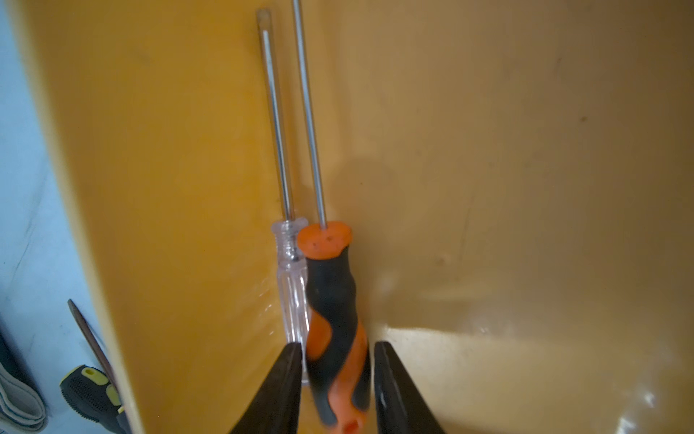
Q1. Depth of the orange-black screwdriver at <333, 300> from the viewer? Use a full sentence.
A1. The camera sees the orange-black screwdriver at <333, 300> at a depth of 8.3 cm.

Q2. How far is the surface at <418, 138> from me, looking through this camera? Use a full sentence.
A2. The camera depth at the surface at <418, 138> is 8.4 cm.

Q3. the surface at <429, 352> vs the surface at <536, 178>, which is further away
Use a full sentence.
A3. Between the surface at <429, 352> and the surface at <536, 178>, the object deeper in the scene is the surface at <429, 352>.

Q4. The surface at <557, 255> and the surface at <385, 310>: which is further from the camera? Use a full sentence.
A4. Measured from the camera, the farther of the surface at <557, 255> and the surface at <385, 310> is the surface at <385, 310>.

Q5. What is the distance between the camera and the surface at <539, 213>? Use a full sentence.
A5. The z-distance from the camera to the surface at <539, 213> is 7.6 cm.

